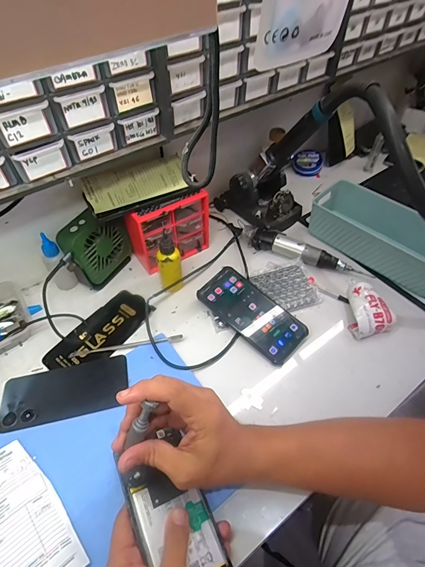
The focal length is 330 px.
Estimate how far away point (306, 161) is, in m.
0.741
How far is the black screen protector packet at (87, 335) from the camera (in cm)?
49.7
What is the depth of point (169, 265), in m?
0.496
